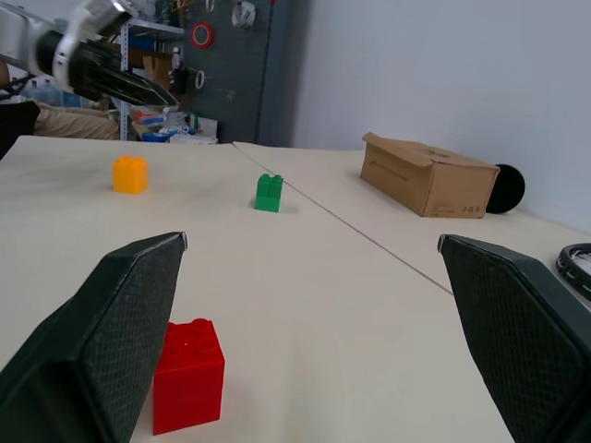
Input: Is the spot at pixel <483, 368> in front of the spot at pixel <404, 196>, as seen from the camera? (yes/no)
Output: Yes
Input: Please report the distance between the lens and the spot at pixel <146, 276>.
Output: 74 mm
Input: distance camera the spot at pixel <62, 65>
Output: 375 mm
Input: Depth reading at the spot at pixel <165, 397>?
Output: 159 mm
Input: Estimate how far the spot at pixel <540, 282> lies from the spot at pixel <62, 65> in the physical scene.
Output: 453 mm
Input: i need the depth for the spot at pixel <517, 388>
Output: 67 mm
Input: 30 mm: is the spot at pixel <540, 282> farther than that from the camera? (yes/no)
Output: Yes
